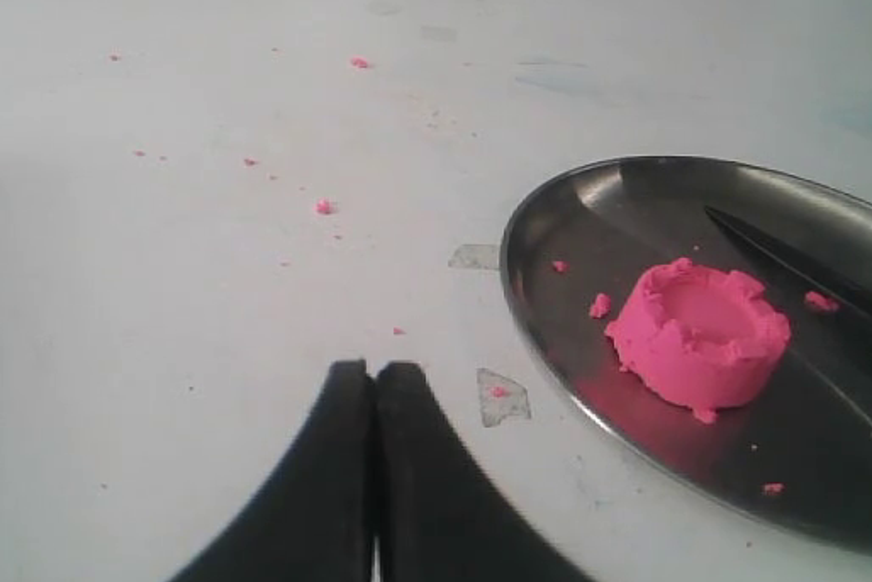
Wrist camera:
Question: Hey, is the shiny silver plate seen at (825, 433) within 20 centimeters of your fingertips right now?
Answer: No.

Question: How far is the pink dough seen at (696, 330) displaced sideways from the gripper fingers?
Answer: Right by 0.138 meters.

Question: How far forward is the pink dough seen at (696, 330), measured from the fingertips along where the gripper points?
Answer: 0.211 meters.

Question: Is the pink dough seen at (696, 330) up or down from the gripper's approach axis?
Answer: Down.

